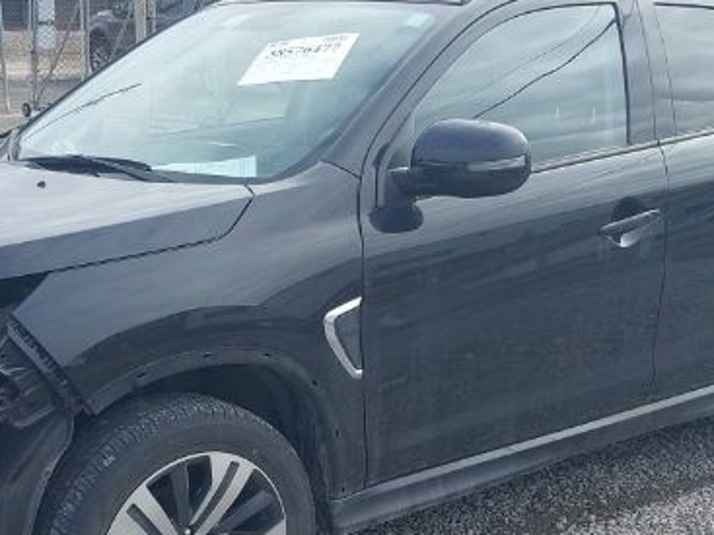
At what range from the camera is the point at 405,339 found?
353 centimetres

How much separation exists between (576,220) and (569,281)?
19 cm

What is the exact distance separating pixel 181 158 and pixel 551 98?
1196 millimetres

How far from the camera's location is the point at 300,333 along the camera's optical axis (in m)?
3.31

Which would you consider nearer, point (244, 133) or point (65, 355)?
point (65, 355)

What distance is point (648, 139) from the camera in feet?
13.9

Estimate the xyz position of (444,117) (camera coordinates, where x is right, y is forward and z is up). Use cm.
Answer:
(25, 371, 43)

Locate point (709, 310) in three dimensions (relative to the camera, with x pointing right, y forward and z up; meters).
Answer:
(1.23, 4.39, -0.15)

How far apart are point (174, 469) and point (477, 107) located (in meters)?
1.46

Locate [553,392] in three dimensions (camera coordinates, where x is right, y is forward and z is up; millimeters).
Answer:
(627, 3982, -400)

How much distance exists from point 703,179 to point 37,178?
2.20 metres

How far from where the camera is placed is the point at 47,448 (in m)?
2.93

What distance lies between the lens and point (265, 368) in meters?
3.30

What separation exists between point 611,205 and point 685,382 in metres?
0.80

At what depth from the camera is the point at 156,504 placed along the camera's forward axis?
309cm

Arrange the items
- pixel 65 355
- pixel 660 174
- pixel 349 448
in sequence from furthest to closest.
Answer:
pixel 660 174 → pixel 349 448 → pixel 65 355

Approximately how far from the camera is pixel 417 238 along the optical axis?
3.54m

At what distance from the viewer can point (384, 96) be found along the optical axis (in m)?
3.62

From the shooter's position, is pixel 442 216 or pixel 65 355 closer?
pixel 65 355

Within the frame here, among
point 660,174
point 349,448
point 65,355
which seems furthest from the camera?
point 660,174

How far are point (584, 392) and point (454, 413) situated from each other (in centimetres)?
58

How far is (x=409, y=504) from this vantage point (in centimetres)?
365

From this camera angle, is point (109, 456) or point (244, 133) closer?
point (109, 456)
